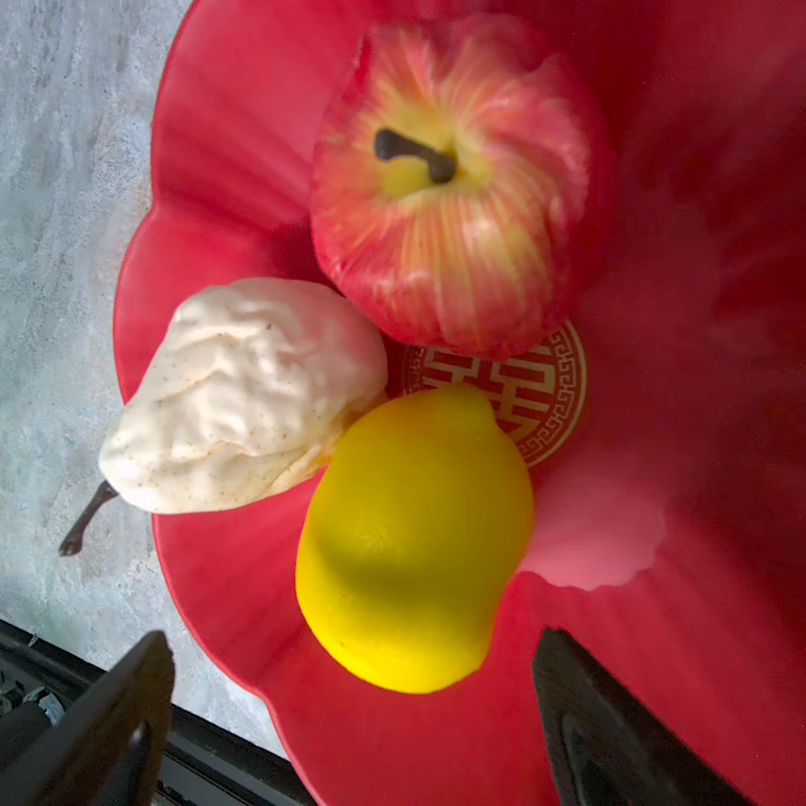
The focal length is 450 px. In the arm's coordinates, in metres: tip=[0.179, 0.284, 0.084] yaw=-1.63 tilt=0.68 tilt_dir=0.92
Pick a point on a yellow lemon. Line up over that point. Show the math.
Yellow lemon: at (416, 530)
Going straight down, the gripper lands at: (381, 620)
Offset right in the picture ≈ 0.008 m
Offset up in the picture ≈ 0.021 m
Picture right, in the arm's axes = (cos(yaw), sin(yaw)) = (cos(-1.63), sin(-1.63)) = (-0.059, -0.998)
Picture up, in the arm's axes = (-sin(yaw), cos(yaw)) = (0.998, -0.059)
Move = offset right × picture right + offset up × picture up = 0.008 × (-0.059, -0.998) + 0.021 × (0.998, -0.059) = (0.020, -0.009) m
Goal = tip + move = (0.179, 0.284) + (0.020, -0.009) = (0.199, 0.275) m
Length of the move = √(0.020² + (-0.009)²) = 0.022 m
Lined up to begin with (within 0.02 m)? 0.022 ≥ 0.02, so no
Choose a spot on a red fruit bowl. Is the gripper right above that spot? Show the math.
Red fruit bowl: at (752, 558)
Going straight down, the gripper lands at: (381, 620)
Offset right in the picture ≈ 0.072 m
Offset up in the picture ≈ 0.012 m
Picture right, in the arm's axes = (cos(yaw), sin(yaw)) = (cos(-1.63), sin(-1.63)) = (-0.059, -0.998)
Picture up, in the arm's axes = (-sin(yaw), cos(yaw)) = (0.998, -0.059)
Move = offset right × picture right + offset up × picture up = 0.072 × (-0.059, -0.998) + 0.012 × (0.998, -0.059) = (0.008, -0.073) m
Goal = tip + move = (0.179, 0.284) + (0.008, -0.073) = (0.187, 0.211) m
Length of the move = √(0.008² + (-0.073)²) = 0.073 m
Lined up (within 0.02 m)? 0.073 ≥ 0.02, so no
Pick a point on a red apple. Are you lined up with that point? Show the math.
Red apple: at (461, 166)
Going straight down, the gripper lands at: (381, 620)
Offset right in the picture ≈ 0.020 m
Offset up in the picture ≈ 0.090 m
Picture right, in the arm's axes = (cos(yaw), sin(yaw)) = (cos(-1.63), sin(-1.63)) = (-0.059, -0.998)
Picture up, in the arm's axes = (-sin(yaw), cos(yaw)) = (0.998, -0.059)
Move = offset right × picture right + offset up × picture up = 0.020 × (-0.059, -0.998) + 0.090 × (0.998, -0.059) = (0.089, -0.025) m
Goal = tip + move = (0.179, 0.284) + (0.089, -0.025) = (0.268, 0.259) m
Length of the move = √(0.089² + (-0.025)²) = 0.092 m
Lined up (within 0.02 m)? 0.092 ≥ 0.02, so no
